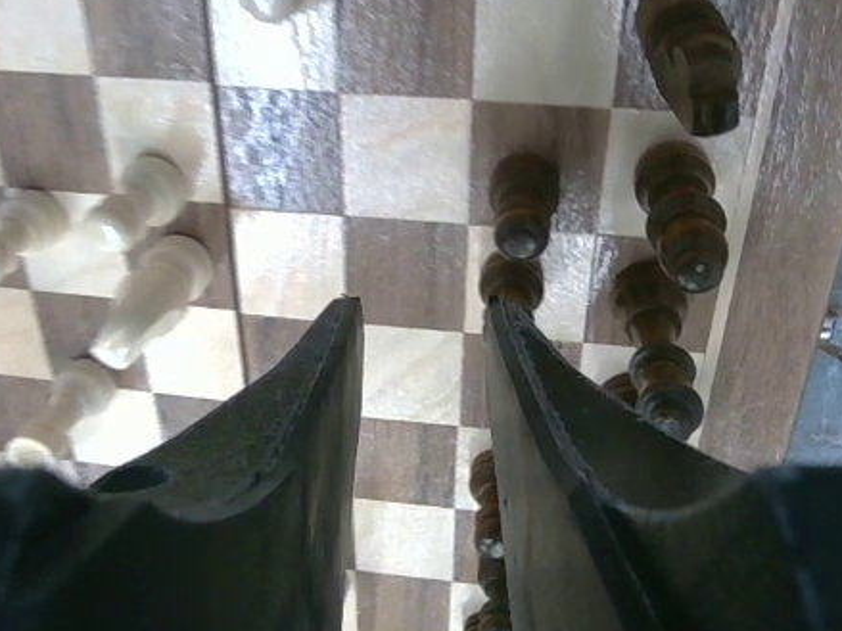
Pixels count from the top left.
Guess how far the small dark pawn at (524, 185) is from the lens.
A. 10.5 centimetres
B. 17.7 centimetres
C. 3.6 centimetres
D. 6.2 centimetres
B. 17.7 centimetres
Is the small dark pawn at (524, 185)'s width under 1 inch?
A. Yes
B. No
A. Yes
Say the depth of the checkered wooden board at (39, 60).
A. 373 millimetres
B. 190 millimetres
B. 190 millimetres
